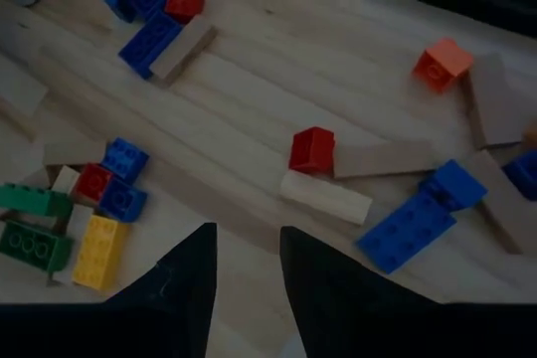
Vertical direction in the photo, the yellow brick at (x=106, y=232) to the small blue brick at (x=124, y=160): up.
Looking at the small blue brick at (x=124, y=160), you'd find the gripper off to the right in this shot.
Horizontally, the small blue block at (x=122, y=200) falls on this side of the gripper in the photo: left
For the yellow brick at (x=106, y=232) to line up with the gripper, a person would need to move it in this view to the right.
